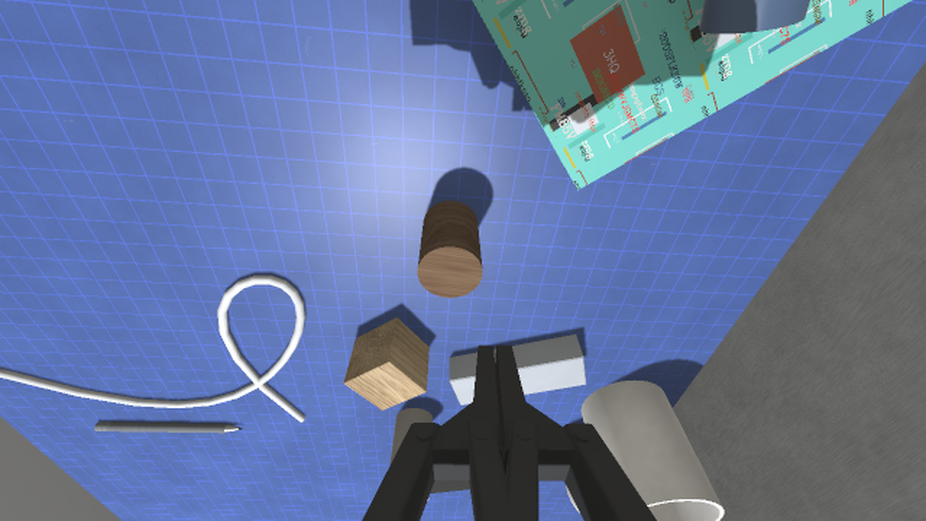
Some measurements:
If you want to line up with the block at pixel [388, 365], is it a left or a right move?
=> left
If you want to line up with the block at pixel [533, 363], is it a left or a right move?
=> right
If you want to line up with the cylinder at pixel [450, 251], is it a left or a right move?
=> left
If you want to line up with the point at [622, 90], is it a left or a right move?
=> right
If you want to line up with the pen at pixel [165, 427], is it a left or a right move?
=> left
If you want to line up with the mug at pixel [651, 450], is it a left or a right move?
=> right
